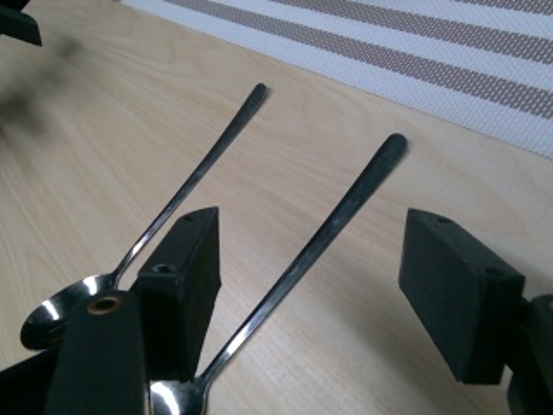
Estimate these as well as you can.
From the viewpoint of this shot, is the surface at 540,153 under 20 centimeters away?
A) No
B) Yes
B
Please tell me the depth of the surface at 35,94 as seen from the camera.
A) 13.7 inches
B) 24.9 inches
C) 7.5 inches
A
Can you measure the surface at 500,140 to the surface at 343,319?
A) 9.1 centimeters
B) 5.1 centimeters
A
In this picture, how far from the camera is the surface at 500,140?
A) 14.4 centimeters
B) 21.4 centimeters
A
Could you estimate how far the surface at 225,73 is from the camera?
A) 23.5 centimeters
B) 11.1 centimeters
A
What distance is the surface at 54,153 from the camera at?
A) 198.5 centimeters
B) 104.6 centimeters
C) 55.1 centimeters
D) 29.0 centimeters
D
